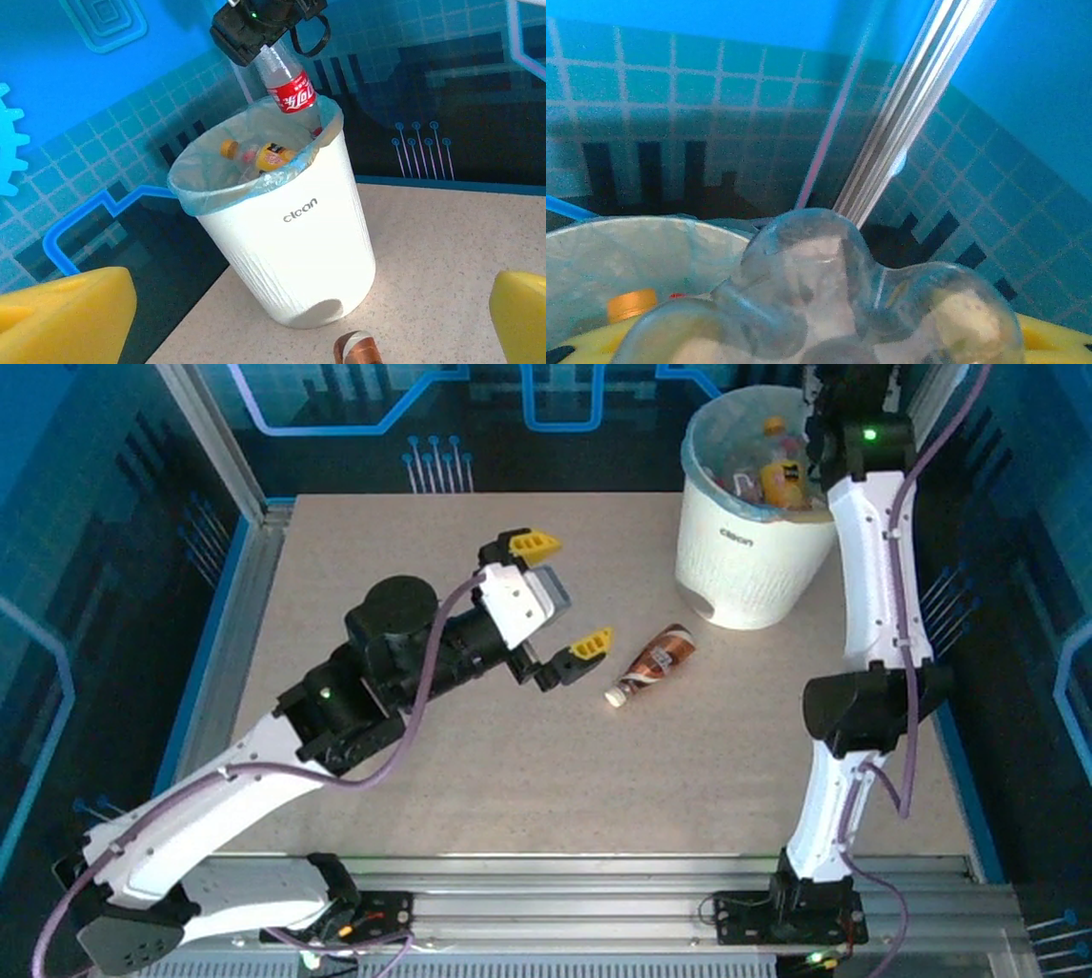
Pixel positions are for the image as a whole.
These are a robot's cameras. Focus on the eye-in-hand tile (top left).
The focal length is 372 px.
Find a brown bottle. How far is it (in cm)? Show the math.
Location: (361, 359)
Opposite edges: (336, 361), (379, 355)
Apparent size = sqrt((379 - 336)^2 + (361 - 355)^2) = 43 px
Actual size ≈ 5.6 cm
Distance from the camera = focal length * actual size / apparent size = 372 * 5.6 / 43 = 48.4 cm
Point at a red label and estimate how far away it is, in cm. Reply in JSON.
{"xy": [293, 96], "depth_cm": 49.8}
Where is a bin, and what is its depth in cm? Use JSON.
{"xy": [296, 241], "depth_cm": 48.5}
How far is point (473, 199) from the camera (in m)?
0.71
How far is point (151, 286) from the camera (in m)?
0.66
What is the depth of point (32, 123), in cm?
52.2
